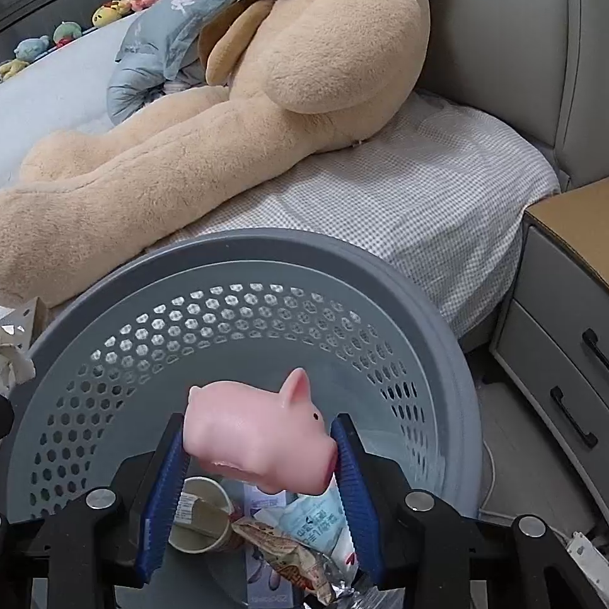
Which image half, right or left, should the arm drop a lid in so it is on the other side from the paper cup?
[A] left
[B] right
[B] right

Turning the image 90 degrees counterclockwise, in which half would the paper cup land, top or bottom?
[A] bottom
[B] top
[A] bottom

For which would a laser rangefinder at the camera measure a longer light flight time: the paper cup or the pink pig toy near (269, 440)?
[A] the paper cup
[B] the pink pig toy
[A] the paper cup

